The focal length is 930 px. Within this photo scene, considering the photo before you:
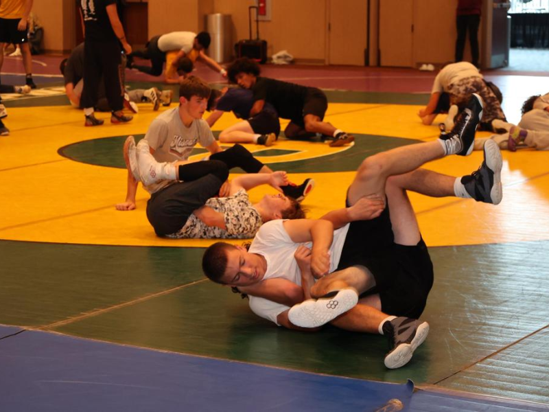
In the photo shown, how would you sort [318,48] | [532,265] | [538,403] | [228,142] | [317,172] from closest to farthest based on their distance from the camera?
[538,403], [532,265], [317,172], [228,142], [318,48]

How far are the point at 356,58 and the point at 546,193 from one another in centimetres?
1309

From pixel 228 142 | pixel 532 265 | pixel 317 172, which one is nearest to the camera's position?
pixel 532 265

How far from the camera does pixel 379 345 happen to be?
398 cm

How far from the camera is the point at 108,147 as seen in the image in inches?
374

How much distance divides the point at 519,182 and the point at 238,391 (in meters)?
4.66

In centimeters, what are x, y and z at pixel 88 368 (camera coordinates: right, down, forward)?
(-74, 65, 369)

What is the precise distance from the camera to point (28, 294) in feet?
15.5

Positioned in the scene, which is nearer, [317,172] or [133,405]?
[133,405]

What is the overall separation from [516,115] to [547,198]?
452 cm

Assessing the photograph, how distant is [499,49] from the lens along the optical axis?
18.6 meters

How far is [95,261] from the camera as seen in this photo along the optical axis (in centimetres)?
534

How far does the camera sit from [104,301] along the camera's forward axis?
15.1 ft

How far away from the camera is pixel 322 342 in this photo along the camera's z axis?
13.2ft

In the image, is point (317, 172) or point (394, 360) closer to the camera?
point (394, 360)

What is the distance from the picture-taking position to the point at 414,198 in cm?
696

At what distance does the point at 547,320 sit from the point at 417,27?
15.1 metres

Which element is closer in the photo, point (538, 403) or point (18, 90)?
point (538, 403)

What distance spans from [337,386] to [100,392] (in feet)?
2.92

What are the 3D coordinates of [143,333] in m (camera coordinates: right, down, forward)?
(-0.58, 0.57, 4.13)

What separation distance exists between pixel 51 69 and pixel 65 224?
13641 mm

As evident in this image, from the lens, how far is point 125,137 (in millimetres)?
10127

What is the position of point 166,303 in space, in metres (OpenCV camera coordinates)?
(-0.53, 0.48, 4.56)
